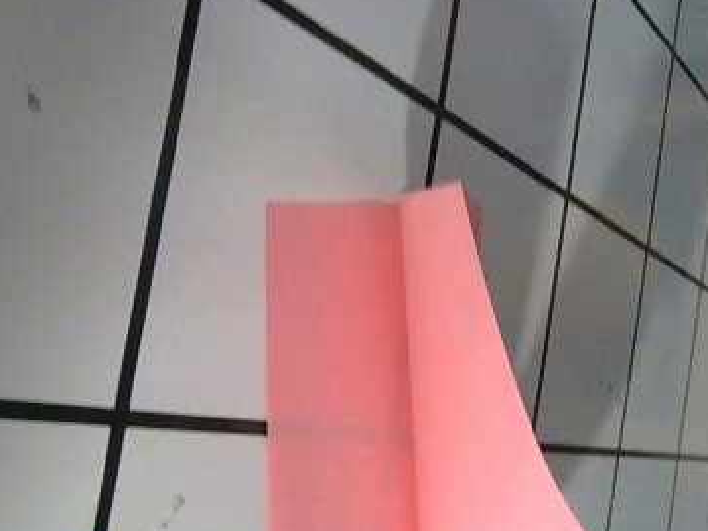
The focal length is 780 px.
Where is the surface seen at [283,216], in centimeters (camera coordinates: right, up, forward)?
(-1.8, 1.2, 19.2)

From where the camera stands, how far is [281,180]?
0.626ft

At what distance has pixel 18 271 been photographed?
0.445 ft

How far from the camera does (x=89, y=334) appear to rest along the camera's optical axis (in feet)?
0.487

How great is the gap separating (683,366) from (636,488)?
88mm

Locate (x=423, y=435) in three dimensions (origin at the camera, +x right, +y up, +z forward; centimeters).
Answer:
(2.0, -5.1, 23.9)

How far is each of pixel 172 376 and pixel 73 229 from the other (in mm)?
40

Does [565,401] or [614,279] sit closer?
[565,401]

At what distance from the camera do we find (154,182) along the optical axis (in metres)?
0.160

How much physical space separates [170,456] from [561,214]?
0.206m

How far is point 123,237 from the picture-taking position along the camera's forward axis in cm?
15.4

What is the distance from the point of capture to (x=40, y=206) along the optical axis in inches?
5.46

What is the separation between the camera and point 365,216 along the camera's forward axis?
0.219 meters

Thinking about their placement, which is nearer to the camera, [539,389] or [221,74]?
[221,74]

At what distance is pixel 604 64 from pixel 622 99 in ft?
0.084

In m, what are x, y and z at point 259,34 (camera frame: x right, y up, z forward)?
(-0.022, 0.054, 0.183)

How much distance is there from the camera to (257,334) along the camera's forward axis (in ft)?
0.612

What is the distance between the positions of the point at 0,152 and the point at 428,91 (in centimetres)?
14.1

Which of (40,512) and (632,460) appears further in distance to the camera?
(632,460)

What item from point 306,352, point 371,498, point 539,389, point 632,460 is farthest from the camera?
point 632,460

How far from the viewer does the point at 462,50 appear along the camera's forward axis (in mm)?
256

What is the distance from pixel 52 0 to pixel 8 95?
2.0 cm

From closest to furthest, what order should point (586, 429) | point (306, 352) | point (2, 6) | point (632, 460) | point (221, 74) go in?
point (2, 6), point (221, 74), point (306, 352), point (586, 429), point (632, 460)
